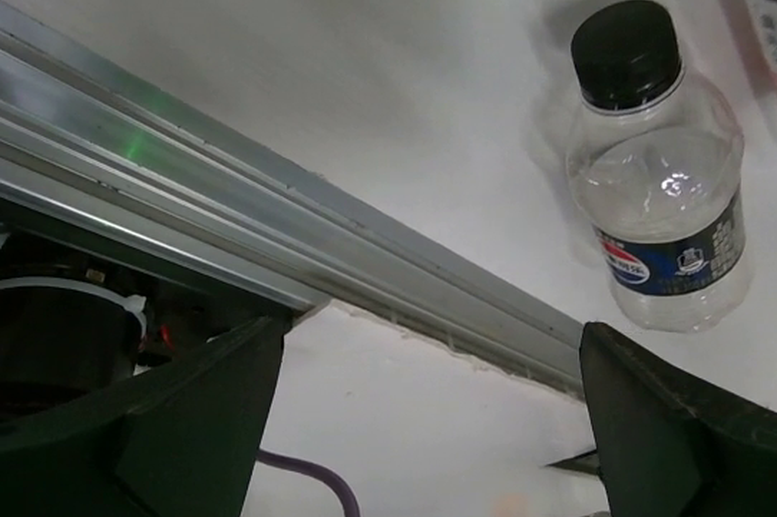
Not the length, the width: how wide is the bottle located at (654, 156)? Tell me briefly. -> A gripper closing on the bottle located at (654, 156) needs an opening of about 6 cm.
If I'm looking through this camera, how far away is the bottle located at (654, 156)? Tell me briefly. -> The estimated depth of the bottle located at (654, 156) from the camera is 18 cm.
